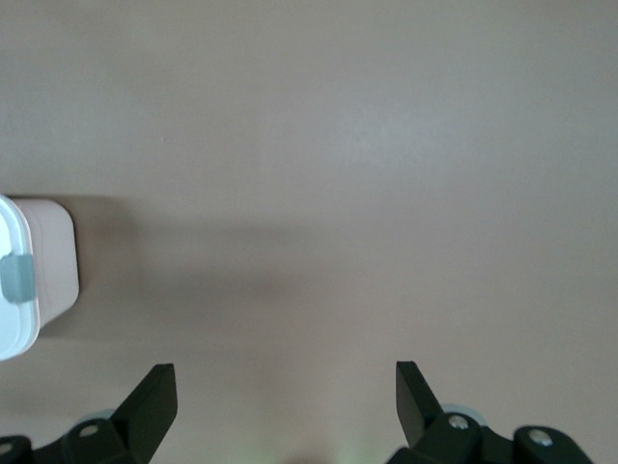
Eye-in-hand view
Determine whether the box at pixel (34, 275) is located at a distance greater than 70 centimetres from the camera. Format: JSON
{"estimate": false}
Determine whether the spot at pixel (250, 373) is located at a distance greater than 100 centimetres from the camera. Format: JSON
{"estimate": false}
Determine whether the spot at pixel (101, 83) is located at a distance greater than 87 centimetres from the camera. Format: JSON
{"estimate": false}
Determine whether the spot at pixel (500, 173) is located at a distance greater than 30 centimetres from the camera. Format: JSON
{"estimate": true}
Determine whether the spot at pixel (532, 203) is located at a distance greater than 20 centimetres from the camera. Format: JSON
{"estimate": true}
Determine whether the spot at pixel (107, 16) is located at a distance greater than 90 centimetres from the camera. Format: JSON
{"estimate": false}
